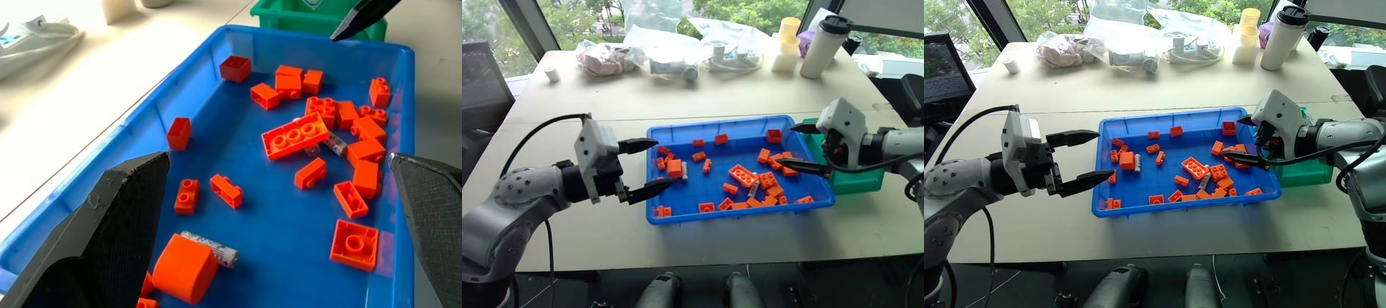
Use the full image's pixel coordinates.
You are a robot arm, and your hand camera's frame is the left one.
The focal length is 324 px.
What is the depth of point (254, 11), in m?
0.401
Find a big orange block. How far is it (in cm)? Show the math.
Position in the image: (184, 268)
Endpoints: (159, 257), (211, 281)
Size in the image = √((211 − 159)² + (281 − 257)²) = 57 px
Physical size ≈ 3.8 cm
Distance = focal length × physical size / size in the image = 324 × 3.8 / 57 = 21.6 cm
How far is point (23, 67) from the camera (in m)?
0.462
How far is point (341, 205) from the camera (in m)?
0.260
